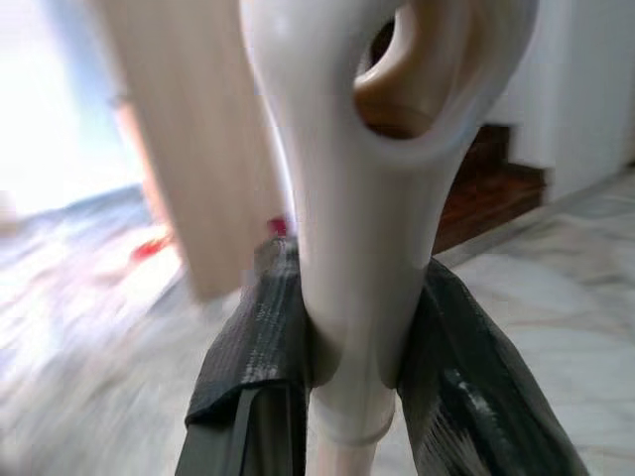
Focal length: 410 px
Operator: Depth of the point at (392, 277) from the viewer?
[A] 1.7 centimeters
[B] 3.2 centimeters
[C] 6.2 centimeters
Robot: C
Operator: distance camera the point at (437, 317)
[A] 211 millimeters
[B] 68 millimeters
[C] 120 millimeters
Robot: B
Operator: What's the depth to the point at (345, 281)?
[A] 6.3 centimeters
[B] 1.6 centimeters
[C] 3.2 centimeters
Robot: A
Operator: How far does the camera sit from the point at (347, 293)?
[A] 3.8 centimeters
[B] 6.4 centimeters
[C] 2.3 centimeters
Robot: B
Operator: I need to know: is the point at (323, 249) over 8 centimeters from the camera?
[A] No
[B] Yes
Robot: A
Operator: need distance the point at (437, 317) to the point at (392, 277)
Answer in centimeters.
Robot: 1.3 centimeters
